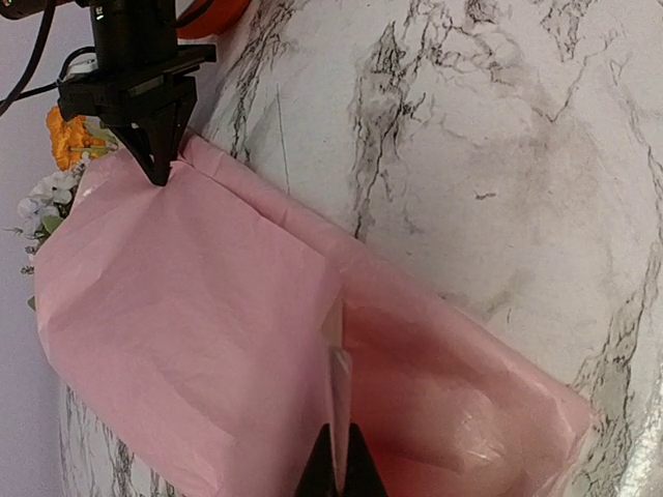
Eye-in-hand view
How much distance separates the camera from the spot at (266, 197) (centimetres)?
About 18.7 centimetres from the camera.
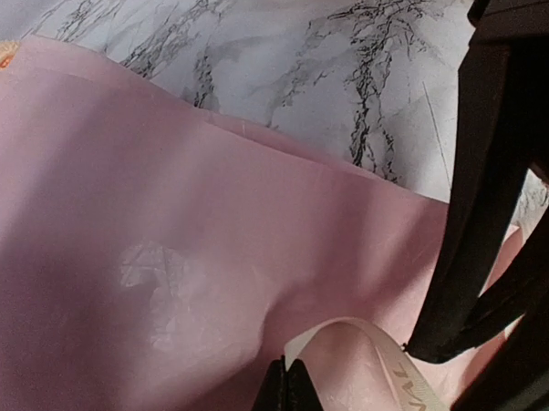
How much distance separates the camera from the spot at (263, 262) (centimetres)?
About 12.5 centimetres from the camera.
